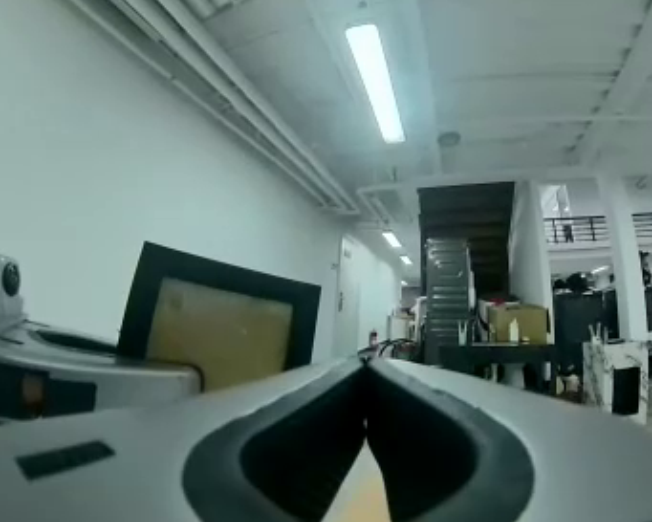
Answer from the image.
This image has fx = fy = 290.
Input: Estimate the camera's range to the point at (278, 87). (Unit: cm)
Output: 211
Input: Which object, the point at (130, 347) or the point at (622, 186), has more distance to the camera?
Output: point at (622, 186)
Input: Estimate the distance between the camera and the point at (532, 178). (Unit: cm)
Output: 264
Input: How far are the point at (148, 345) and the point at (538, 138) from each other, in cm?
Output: 331
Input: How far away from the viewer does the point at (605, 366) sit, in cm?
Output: 167
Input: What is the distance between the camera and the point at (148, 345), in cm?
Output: 15
